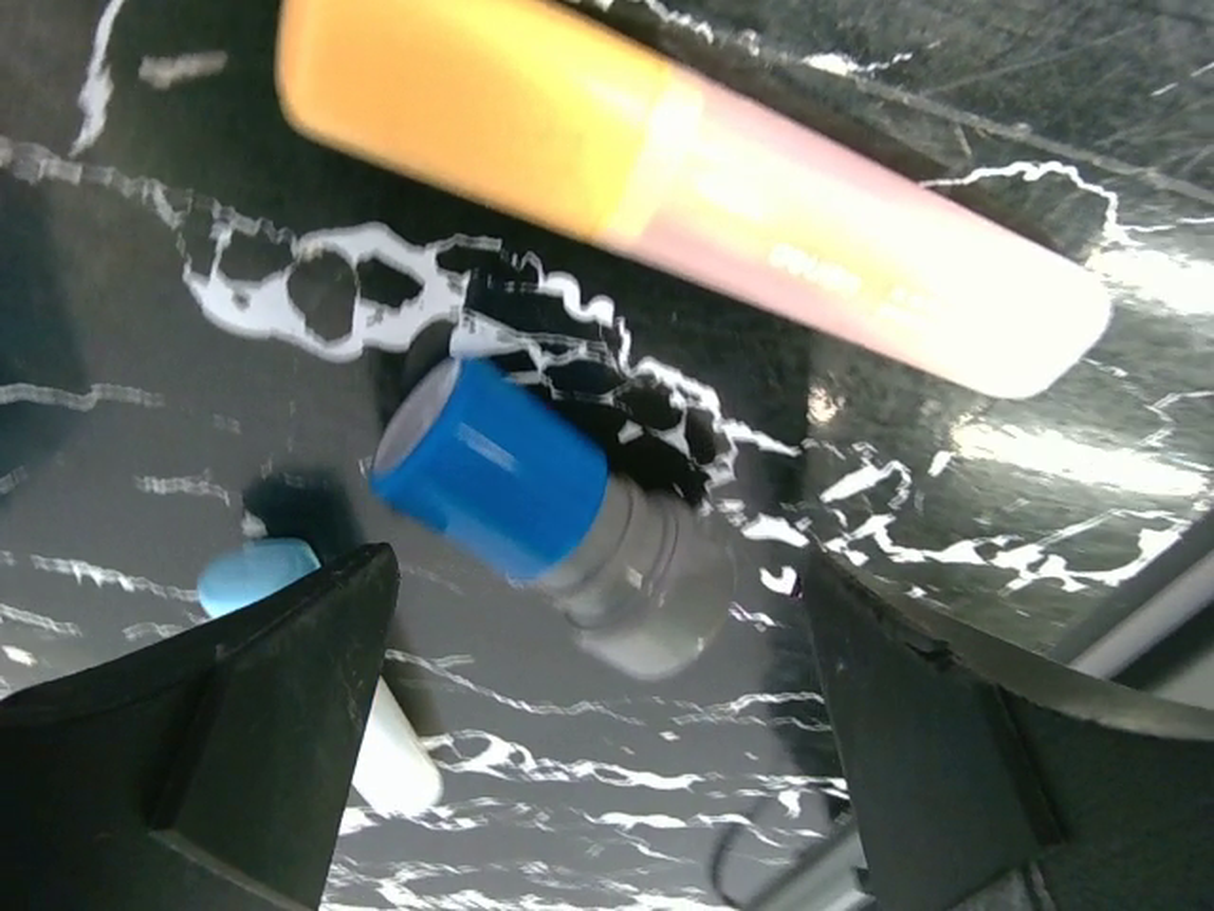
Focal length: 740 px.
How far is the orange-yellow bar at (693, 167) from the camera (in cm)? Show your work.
Real size ≈ 2.3 cm
Edges: (656, 266), (723, 88)
Apparent size = √((723 − 656)² + (266 − 88)²) = 190 px
Depth = focal length × real size ÷ apparent size = 740 × 2.3 ÷ 190 = 9.0 cm
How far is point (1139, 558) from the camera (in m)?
0.17
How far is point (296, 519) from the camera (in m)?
0.15
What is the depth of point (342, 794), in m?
0.12
